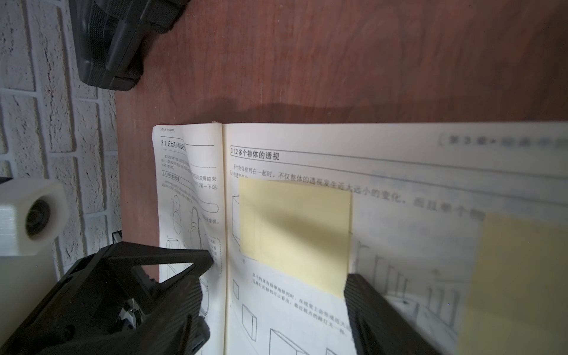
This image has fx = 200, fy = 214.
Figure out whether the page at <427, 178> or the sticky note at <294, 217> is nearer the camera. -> the page
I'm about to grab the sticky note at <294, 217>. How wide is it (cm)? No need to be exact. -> 6 centimeters
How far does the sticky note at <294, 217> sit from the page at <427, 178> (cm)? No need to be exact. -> 7 centimeters
